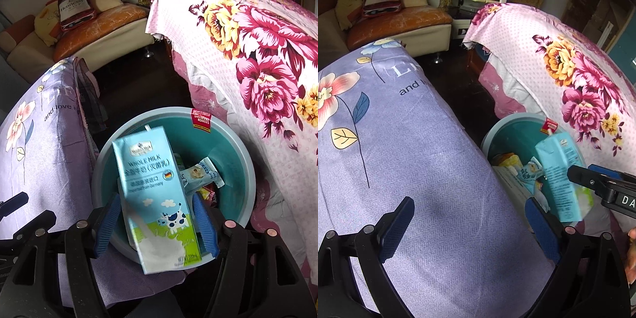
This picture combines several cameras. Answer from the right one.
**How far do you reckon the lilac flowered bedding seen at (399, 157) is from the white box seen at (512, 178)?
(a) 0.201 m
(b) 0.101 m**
(a) 0.201 m

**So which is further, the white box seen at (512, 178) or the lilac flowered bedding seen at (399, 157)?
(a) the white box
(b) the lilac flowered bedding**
(a) the white box

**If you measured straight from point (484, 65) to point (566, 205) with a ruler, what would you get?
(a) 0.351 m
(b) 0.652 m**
(b) 0.652 m

